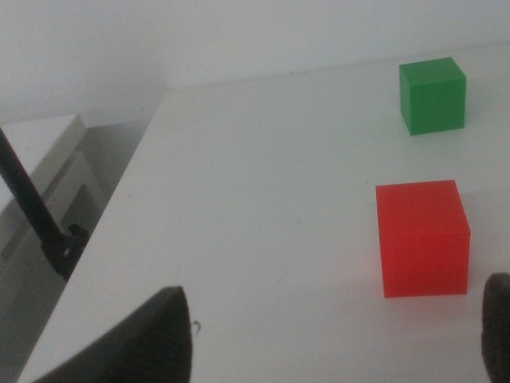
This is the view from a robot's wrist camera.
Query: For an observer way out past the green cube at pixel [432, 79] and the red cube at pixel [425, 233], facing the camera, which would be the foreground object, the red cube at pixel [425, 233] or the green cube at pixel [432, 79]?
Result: the green cube
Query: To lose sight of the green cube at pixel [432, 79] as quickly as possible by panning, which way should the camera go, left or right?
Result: left
